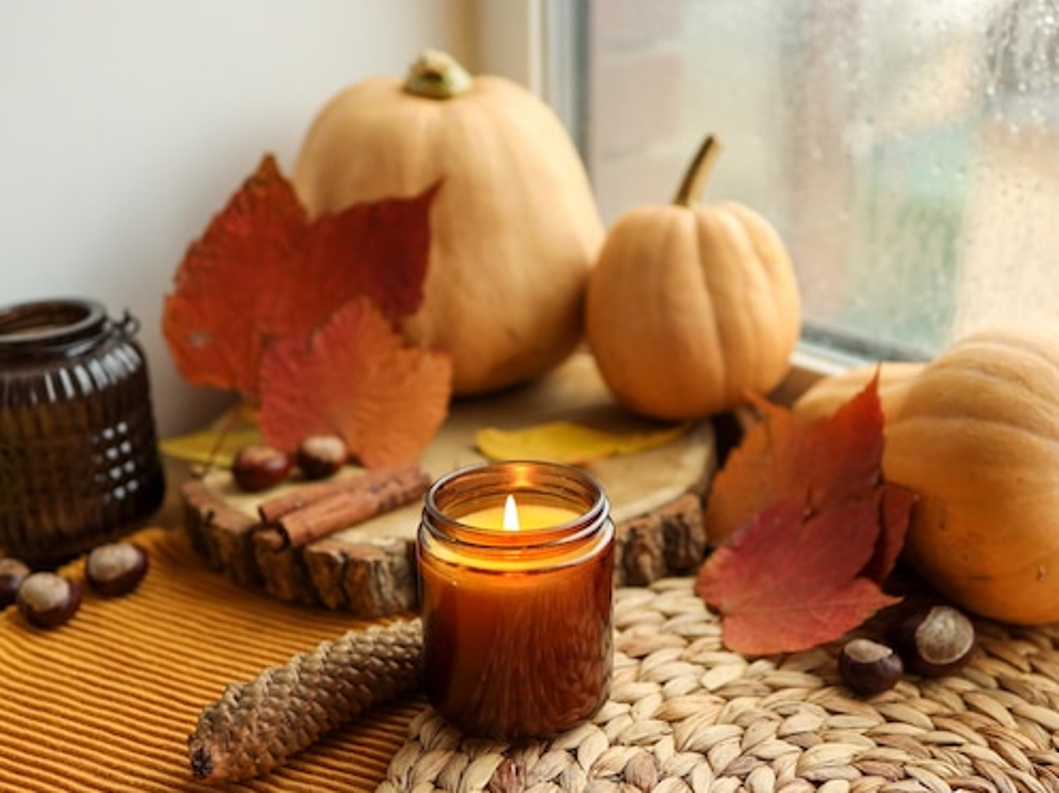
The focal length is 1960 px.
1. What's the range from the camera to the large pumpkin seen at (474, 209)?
Around 33.6 inches
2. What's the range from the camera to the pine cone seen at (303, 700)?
Around 27.4 inches
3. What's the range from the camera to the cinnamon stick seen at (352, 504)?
Around 30.8 inches
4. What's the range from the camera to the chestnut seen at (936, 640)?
Around 28.7 inches
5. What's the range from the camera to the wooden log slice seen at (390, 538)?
Around 30.5 inches
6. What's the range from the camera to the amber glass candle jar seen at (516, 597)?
Around 26.5 inches
